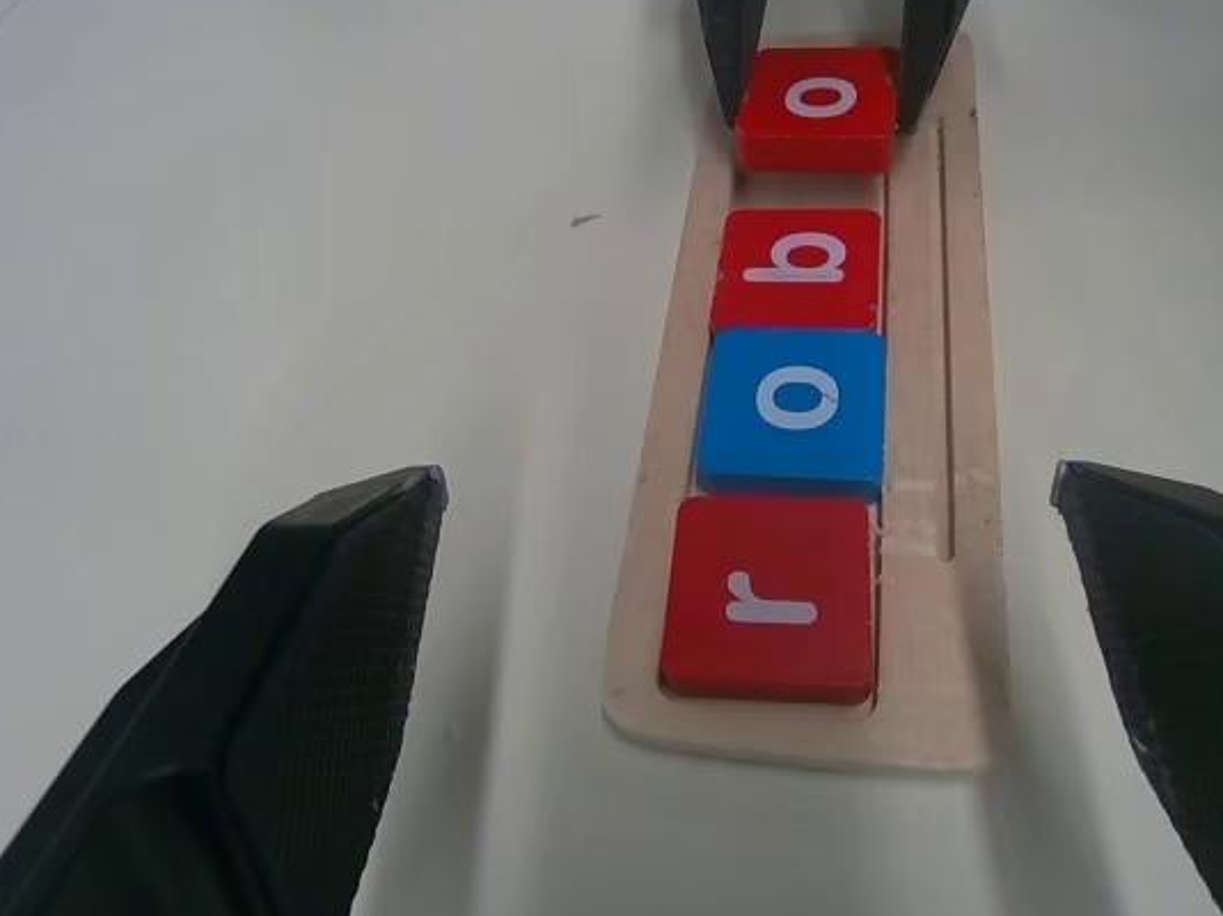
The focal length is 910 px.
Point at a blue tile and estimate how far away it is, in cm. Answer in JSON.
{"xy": [795, 397], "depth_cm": 14.2}
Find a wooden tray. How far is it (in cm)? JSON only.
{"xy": [933, 713], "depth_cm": 11.6}
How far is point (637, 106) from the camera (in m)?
0.21
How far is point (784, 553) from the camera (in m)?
0.13
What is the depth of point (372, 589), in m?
0.08
